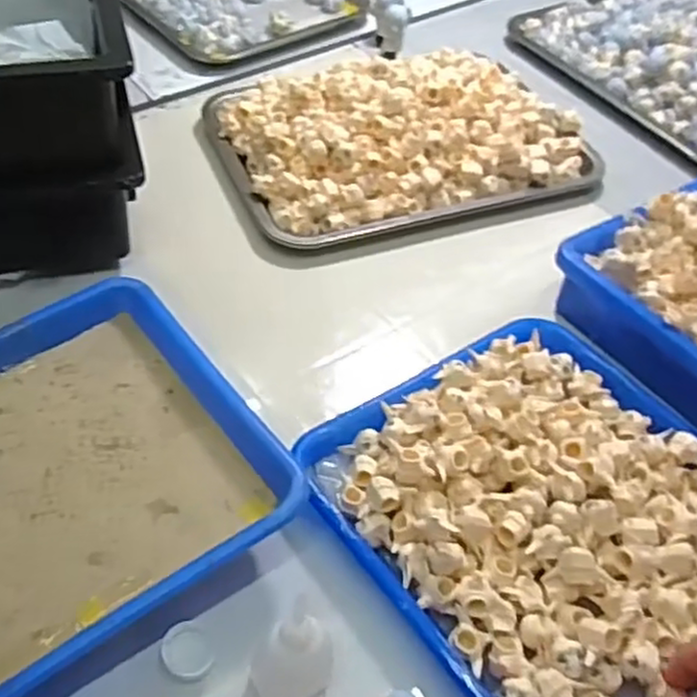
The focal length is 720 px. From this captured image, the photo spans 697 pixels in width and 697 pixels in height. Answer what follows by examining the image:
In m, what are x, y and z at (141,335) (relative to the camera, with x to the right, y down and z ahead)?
(-0.157, -0.009, 0.521)

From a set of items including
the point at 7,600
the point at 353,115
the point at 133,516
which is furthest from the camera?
the point at 353,115

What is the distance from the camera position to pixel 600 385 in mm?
539

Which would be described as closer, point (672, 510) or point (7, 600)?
point (7, 600)

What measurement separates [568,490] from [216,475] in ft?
0.711

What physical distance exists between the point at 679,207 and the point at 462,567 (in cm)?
36.0

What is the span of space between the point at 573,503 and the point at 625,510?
3.1cm

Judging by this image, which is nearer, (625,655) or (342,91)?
(625,655)

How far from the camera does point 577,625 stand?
1.341ft

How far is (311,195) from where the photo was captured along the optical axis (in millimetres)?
635

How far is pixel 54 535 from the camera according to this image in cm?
41.5

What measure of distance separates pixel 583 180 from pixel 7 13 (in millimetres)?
574

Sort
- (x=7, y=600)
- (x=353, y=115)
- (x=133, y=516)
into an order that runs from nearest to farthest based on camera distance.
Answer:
(x=7, y=600)
(x=133, y=516)
(x=353, y=115)

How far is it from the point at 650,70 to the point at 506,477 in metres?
0.570

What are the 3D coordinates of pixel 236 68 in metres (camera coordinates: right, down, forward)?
(-0.136, -0.320, 0.829)

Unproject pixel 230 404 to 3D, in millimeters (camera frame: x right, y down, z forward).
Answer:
(-80, 37, 460)

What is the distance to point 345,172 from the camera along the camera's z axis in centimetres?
66.4

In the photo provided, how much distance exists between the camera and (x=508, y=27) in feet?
3.026

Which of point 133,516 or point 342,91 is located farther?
point 342,91

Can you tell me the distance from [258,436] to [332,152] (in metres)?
0.318

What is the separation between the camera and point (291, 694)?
382 millimetres

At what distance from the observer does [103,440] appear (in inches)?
18.13

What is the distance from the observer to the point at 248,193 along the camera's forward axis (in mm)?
655
